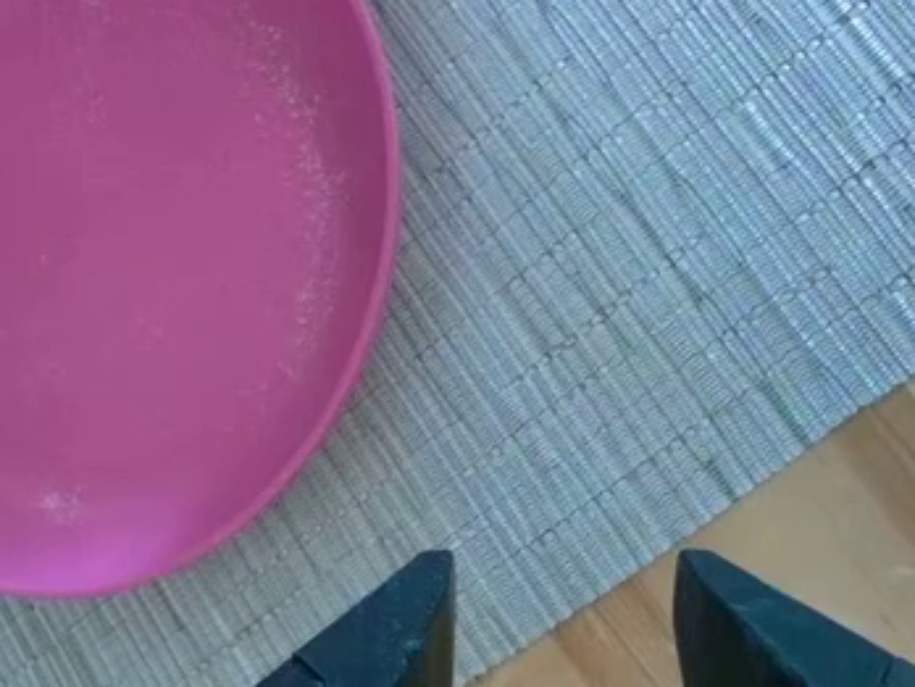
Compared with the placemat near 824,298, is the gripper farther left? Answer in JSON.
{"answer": true}
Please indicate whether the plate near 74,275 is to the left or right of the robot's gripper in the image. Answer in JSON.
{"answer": "left"}
